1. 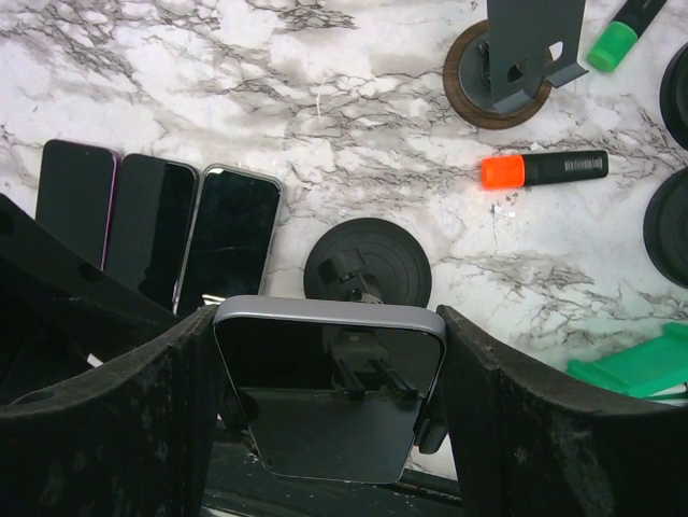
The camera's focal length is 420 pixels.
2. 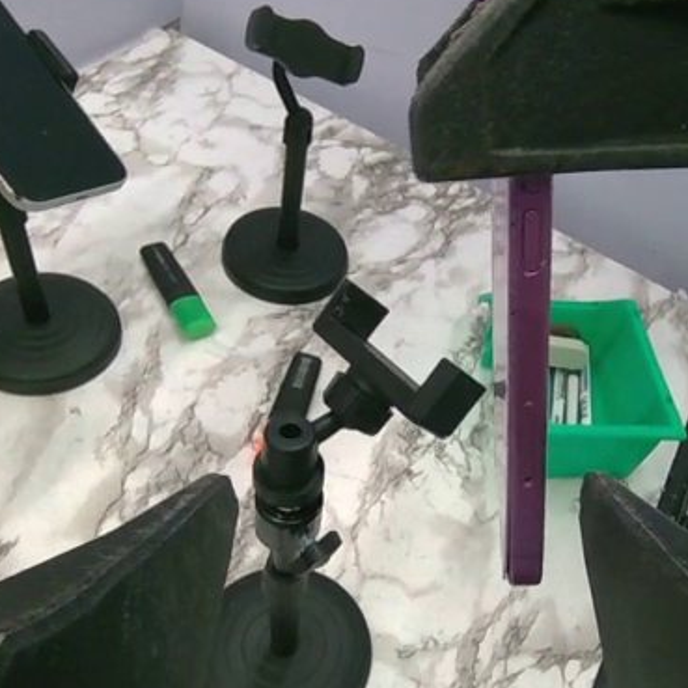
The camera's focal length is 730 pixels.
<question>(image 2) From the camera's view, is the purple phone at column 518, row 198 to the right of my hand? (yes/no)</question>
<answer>yes</answer>
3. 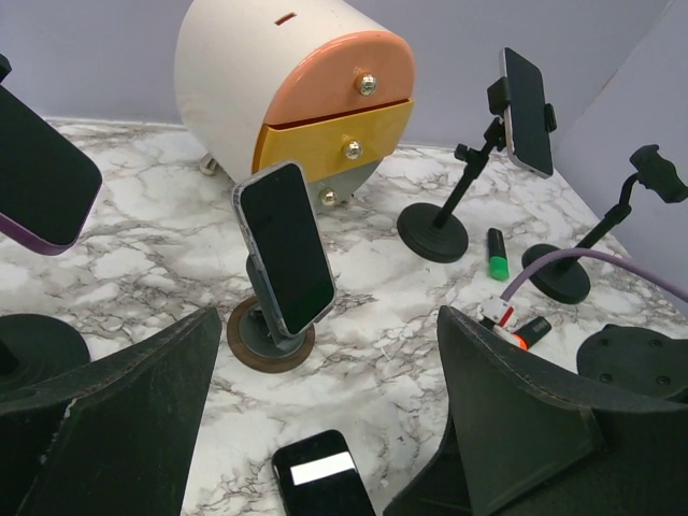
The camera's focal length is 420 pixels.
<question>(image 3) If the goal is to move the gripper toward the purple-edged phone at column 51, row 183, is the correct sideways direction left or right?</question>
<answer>left</answer>
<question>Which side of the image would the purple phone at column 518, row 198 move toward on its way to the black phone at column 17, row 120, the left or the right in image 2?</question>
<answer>left</answer>
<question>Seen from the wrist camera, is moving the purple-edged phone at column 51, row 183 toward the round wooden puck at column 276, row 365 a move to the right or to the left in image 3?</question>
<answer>right</answer>
